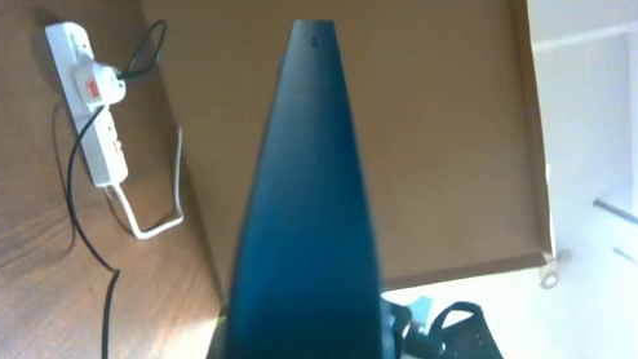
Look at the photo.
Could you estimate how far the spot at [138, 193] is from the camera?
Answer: 66.6 cm
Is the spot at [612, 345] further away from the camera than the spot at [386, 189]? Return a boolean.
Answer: true
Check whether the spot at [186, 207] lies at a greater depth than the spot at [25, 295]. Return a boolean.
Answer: true
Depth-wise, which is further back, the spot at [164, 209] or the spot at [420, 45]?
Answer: the spot at [420, 45]
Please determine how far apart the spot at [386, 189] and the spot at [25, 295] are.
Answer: 71.4 cm
